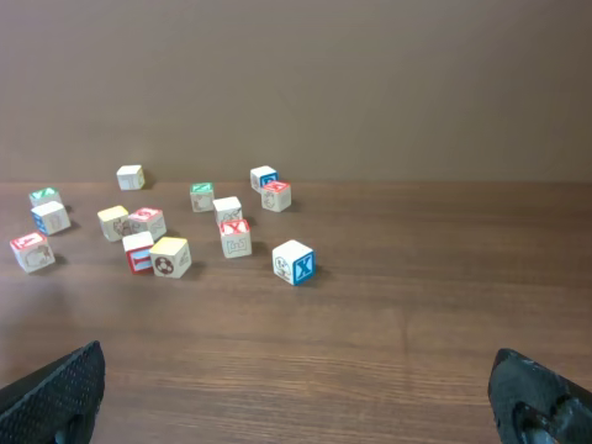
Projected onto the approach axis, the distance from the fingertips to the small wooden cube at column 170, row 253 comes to 28.8 cm.
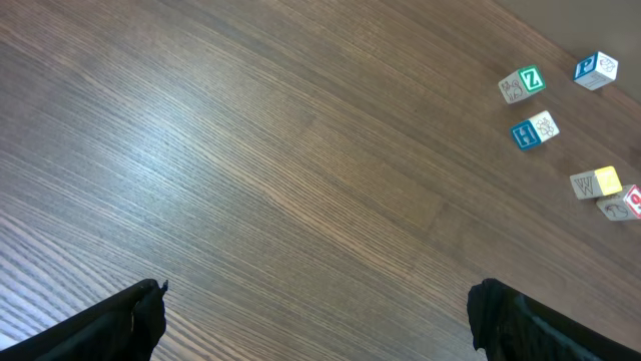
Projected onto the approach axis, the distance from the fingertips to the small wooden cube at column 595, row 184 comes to 25.8 cm.
